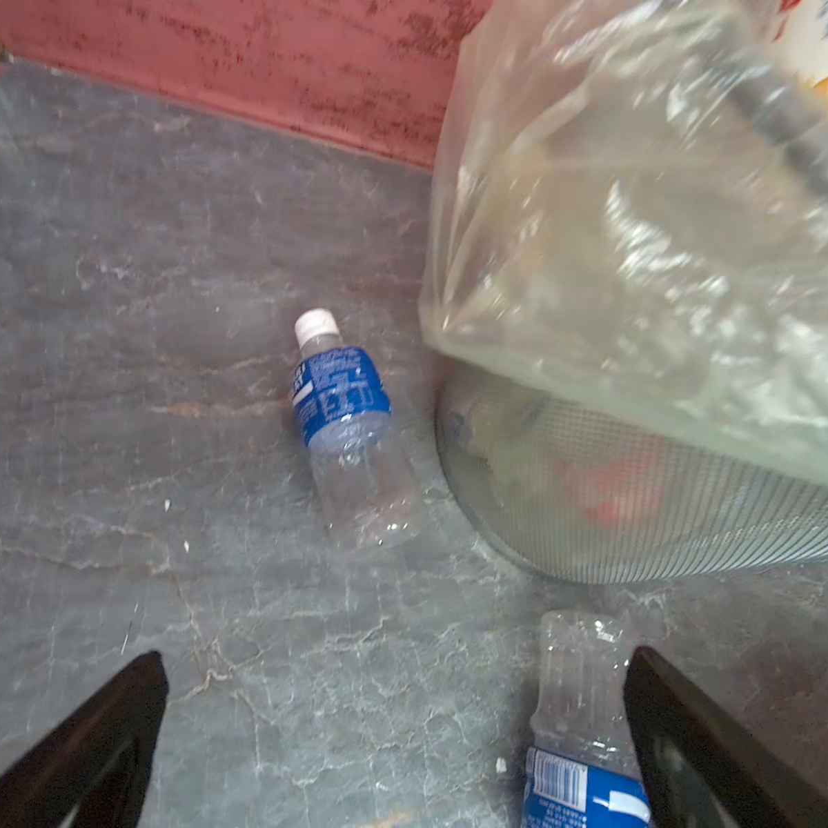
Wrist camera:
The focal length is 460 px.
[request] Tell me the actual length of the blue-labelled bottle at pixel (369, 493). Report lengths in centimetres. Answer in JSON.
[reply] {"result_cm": 16.5}
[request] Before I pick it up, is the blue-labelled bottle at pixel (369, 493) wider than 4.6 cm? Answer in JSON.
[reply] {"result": true}
